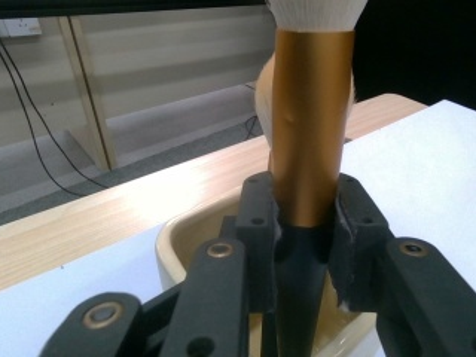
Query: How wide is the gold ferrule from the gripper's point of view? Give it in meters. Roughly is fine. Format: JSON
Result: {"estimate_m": 0.02}
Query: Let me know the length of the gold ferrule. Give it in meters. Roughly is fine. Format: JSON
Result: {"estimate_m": 0.05}
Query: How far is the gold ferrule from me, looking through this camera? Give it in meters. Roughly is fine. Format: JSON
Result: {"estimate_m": 0.07}
